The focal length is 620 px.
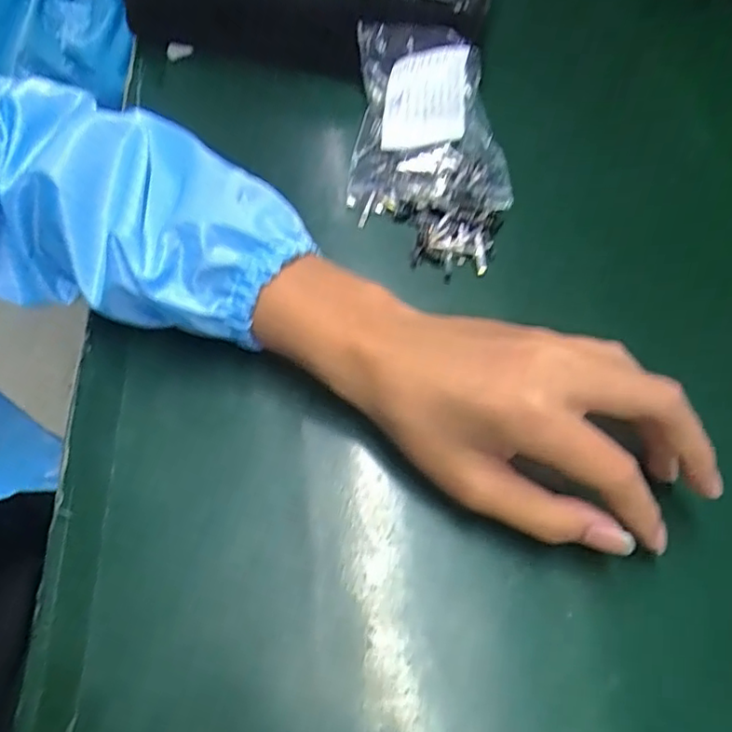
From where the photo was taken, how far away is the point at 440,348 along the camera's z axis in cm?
26.1

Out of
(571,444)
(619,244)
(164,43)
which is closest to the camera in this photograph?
(571,444)

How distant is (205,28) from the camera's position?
45.4 centimetres

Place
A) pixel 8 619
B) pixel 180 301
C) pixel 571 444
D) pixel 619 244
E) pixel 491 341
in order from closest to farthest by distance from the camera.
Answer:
pixel 571 444, pixel 491 341, pixel 180 301, pixel 8 619, pixel 619 244

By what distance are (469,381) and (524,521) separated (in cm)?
6.1

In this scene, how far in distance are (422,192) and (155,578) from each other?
9.58 inches

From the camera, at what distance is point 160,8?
461 millimetres

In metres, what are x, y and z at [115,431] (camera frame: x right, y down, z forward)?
(-0.118, 0.031, 0.291)

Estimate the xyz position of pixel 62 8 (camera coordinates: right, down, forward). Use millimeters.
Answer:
(-315, -372, 646)

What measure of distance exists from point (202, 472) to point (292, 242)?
11.5cm

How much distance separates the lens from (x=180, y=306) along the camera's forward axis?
0.925ft

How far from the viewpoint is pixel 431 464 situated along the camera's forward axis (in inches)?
10.11

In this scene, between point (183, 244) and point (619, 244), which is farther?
point (619, 244)

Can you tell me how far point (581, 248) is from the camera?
0.67 metres

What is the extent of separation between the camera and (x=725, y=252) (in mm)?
663

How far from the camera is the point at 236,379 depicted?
11.99 inches

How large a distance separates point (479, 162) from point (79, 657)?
32.0 centimetres

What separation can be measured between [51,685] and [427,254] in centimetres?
26.5

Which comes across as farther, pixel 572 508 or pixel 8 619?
pixel 8 619

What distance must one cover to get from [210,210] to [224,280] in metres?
0.03

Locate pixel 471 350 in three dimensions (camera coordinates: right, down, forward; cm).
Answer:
(4.4, -0.6, 25.6)

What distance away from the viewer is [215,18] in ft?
1.46

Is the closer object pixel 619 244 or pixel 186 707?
pixel 186 707
